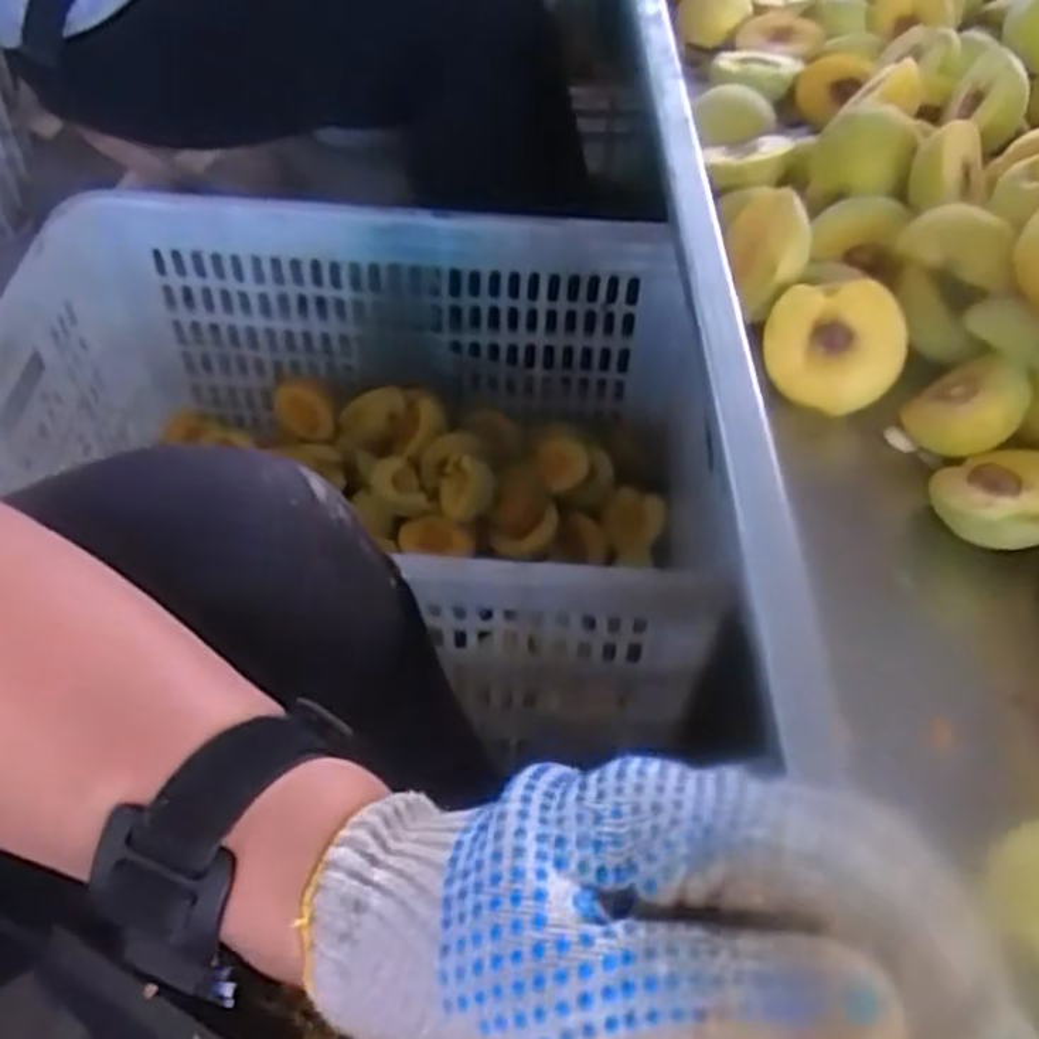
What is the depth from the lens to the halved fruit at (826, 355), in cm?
49.9
